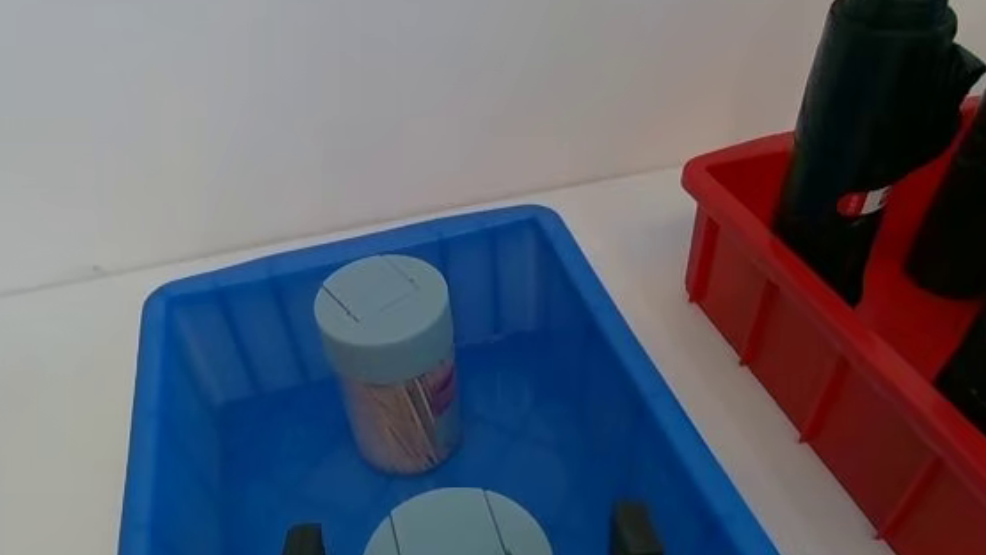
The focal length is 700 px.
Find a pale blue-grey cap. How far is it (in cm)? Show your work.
Position in the image: (382, 308)
Edge pixels: (322, 336), (449, 301)
Size in pixels = sqrt((449 - 322)^2 + (336 - 301)^2) = 132 px
True size ≈ 4.5 cm
Distance = focal length * true size / size in pixels = 700 * 4.5 / 132 = 23.9 cm
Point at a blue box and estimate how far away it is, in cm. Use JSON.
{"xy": [574, 427], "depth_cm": 29.8}
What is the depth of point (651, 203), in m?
0.427
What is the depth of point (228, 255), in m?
0.418
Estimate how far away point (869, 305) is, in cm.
34.4
